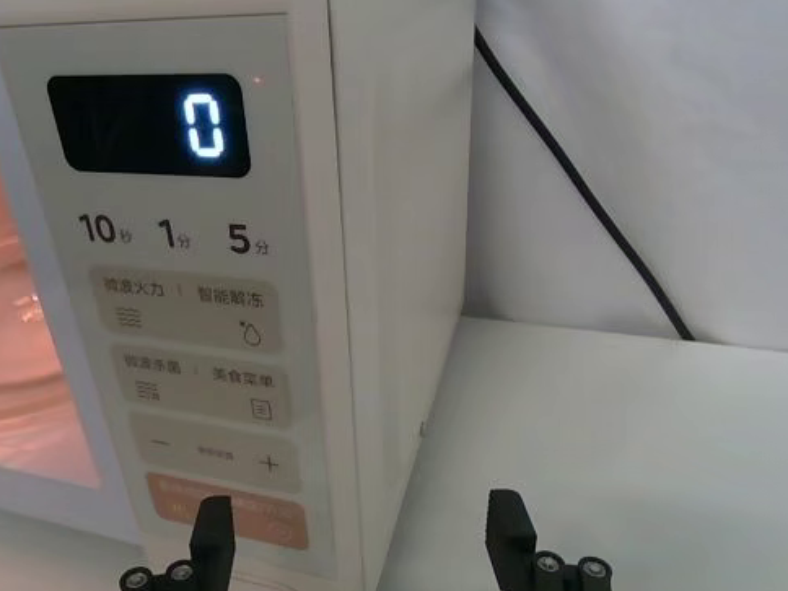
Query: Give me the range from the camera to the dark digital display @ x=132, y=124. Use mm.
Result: 155 millimetres
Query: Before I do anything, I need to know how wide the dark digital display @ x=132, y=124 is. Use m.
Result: 0.024 metres
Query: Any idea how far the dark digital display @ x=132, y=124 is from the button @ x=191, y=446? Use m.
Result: 0.104 metres
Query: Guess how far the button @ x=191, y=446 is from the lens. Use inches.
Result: 8.2 inches
